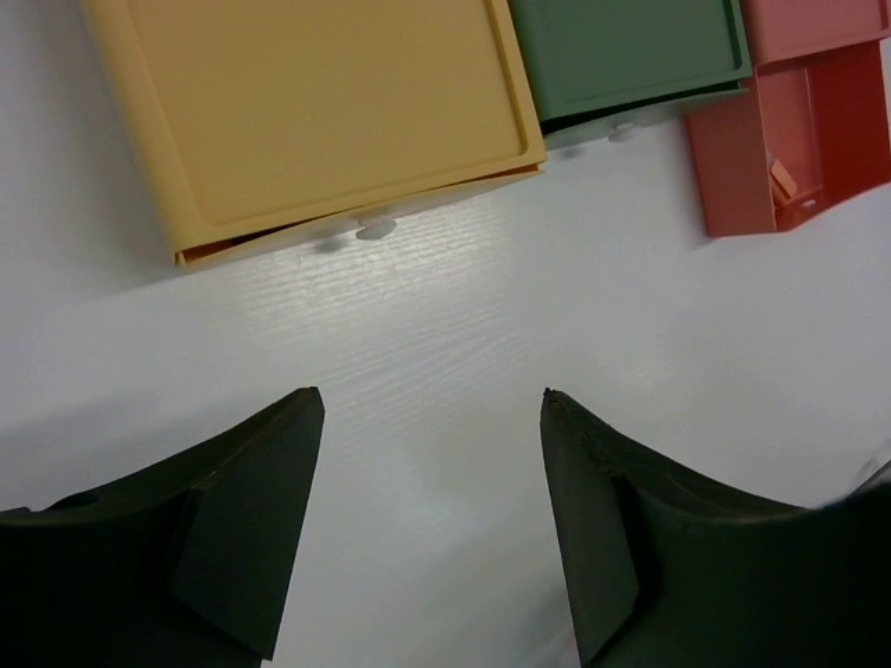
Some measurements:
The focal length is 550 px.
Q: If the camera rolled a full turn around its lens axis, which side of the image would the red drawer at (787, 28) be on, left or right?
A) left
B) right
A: B
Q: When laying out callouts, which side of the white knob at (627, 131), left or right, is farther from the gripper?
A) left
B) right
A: B
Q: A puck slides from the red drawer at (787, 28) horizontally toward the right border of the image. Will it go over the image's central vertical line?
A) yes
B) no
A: B
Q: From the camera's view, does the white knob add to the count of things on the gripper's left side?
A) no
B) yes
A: A
